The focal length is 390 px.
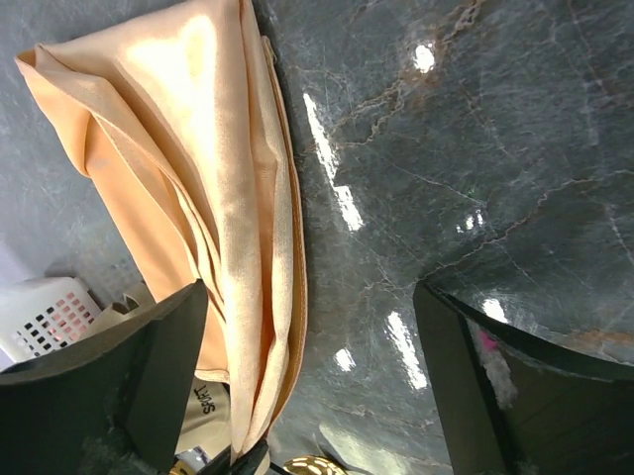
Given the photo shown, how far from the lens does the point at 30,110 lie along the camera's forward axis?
0.280 m

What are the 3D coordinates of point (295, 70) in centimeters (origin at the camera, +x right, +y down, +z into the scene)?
(-0.6, -5.6, 12.9)

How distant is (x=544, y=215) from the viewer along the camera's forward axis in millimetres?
108

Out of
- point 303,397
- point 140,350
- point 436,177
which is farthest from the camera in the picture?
point 303,397

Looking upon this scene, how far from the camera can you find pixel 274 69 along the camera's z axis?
0.133 meters

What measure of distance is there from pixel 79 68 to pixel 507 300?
0.194 metres

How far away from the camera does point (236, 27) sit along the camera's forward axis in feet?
0.397

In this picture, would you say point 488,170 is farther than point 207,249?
No

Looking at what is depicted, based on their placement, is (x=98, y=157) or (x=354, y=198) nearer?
(x=354, y=198)

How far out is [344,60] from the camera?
11.7 cm

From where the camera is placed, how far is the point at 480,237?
0.406 ft

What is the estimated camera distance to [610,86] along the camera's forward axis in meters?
0.084

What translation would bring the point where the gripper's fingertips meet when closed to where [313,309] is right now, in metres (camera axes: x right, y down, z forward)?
(0.001, 0.017, 0.058)

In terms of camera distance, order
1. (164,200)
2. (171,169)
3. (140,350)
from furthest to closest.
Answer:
(164,200) > (171,169) > (140,350)

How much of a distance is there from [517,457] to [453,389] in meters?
0.035

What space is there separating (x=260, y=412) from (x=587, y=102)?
0.186 m

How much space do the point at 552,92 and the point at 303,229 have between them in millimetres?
107

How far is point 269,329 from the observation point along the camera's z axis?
180 millimetres

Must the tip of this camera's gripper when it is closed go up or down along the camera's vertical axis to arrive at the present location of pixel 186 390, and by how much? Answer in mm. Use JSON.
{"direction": "down", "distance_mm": 29}

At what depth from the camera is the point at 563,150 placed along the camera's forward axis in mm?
96

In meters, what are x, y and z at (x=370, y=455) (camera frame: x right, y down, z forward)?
(0.040, 0.154, 0.273)

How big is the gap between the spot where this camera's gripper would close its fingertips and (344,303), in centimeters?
4.3

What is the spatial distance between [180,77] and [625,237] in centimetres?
14.8

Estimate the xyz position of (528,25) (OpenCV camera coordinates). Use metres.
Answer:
(0.048, -0.048, 0.086)

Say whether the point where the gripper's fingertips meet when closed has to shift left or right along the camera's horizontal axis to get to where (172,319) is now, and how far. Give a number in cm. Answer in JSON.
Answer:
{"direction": "left", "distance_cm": 4.0}

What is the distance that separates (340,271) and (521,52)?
110 millimetres

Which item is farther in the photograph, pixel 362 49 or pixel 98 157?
pixel 98 157
